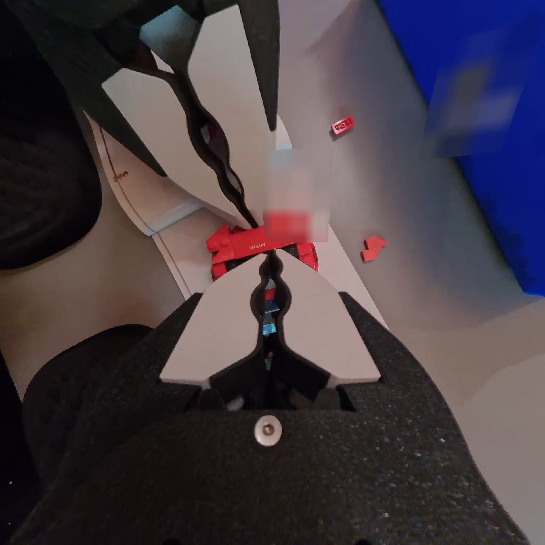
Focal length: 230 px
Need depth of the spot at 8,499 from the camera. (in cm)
16.8

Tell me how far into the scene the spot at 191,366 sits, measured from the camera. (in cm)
6.7

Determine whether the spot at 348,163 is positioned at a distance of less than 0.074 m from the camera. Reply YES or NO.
NO.

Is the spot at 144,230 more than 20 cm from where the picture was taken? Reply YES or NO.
NO.

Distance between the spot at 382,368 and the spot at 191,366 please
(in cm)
5.6

